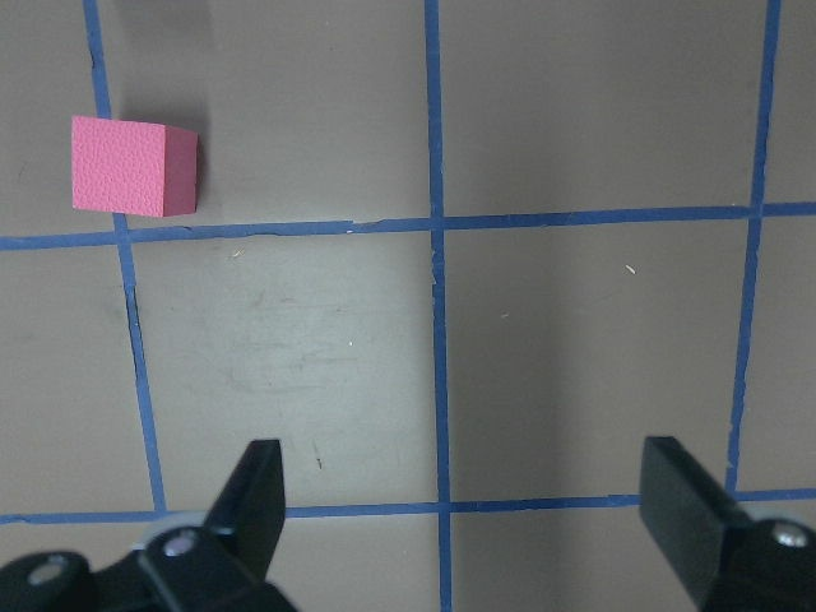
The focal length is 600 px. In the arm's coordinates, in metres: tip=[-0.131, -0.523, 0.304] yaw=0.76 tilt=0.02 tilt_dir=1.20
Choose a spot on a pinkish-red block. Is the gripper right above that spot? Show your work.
Pinkish-red block: pixel (133, 163)
Going straight down, the gripper lands at: (436, 275)
Gap right in the image: about -0.196 m
Gap up in the image: about 0.086 m
Image right, in the arm's axes = (cos(yaw), sin(yaw)) = (cos(0.76), sin(0.76)) = (0.725, 0.689)
Image up, in the arm's axes = (-sin(yaw), cos(yaw)) = (-0.689, 0.725)
Move = gap right * image right + gap up * image up = -0.196 * (0.725, 0.689) + 0.086 * (-0.689, 0.725) = (-0.201, -0.073) m
New position = tip + move = (-0.131, -0.523) + (-0.201, -0.073) = (-0.332, -0.596) m
Distance to move = sqrt((-0.201)^2 + (-0.073)^2) = 0.214 m
Lined up (within 0.02 m)? 0.214 >= 0.02, so no
